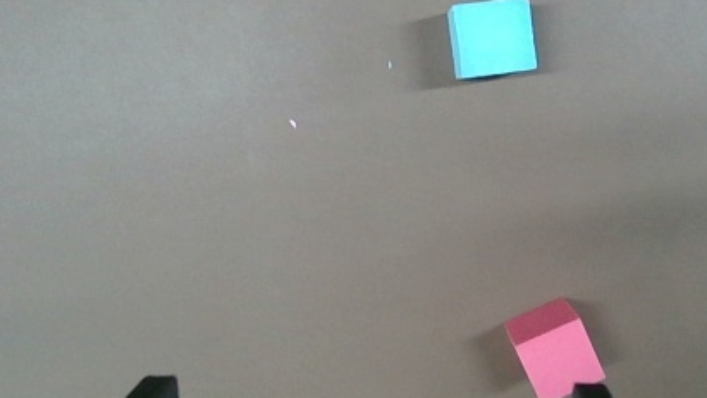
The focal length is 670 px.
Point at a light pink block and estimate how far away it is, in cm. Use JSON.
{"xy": [547, 336], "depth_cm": 56.5}
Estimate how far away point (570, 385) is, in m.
0.57
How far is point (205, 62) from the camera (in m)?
0.59
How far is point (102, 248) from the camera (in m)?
0.60
